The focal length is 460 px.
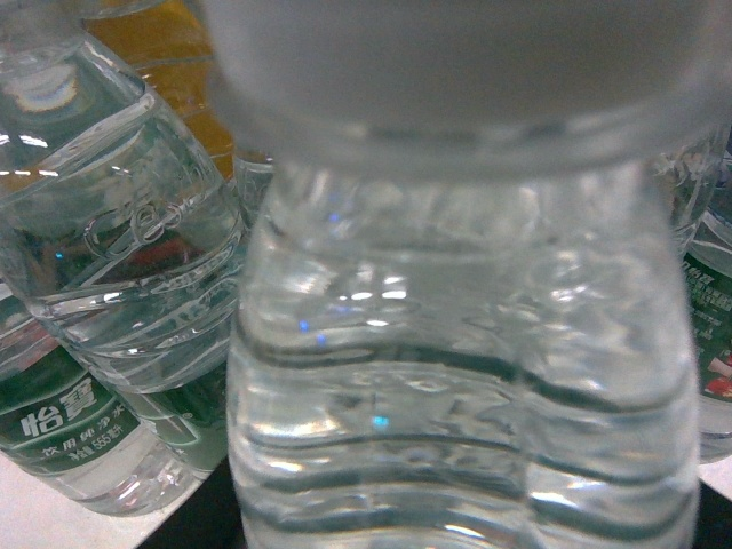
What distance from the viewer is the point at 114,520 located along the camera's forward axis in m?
0.22

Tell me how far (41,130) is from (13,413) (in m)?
0.10

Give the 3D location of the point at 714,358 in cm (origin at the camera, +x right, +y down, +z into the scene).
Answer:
(11.1, 2.4, 14.8)

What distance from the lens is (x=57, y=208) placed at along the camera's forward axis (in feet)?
0.36

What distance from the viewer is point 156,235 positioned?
0.11 metres

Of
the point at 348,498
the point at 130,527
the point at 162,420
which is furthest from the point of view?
the point at 130,527

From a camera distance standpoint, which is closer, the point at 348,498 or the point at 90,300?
the point at 348,498

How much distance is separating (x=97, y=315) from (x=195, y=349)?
0.086 ft

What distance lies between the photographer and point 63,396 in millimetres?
155

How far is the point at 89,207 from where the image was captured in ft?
0.36

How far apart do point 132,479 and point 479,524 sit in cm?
18.2

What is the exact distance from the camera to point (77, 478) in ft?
0.59

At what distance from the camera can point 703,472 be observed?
7.55 inches

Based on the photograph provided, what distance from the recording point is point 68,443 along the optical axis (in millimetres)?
166

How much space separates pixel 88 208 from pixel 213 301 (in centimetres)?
3.8

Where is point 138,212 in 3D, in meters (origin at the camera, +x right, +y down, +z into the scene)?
(-0.058, -0.018, 0.112)

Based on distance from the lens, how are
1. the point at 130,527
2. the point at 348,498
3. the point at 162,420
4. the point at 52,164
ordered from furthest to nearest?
1. the point at 130,527
2. the point at 162,420
3. the point at 52,164
4. the point at 348,498

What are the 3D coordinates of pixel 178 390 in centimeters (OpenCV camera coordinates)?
(-5.7, 3.1, 13.4)

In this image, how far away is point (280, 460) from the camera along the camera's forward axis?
77 mm

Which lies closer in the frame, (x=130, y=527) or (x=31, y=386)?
(x=31, y=386)

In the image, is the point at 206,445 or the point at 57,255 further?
the point at 206,445

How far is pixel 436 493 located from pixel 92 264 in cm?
9.7

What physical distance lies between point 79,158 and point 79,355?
5.6 centimetres
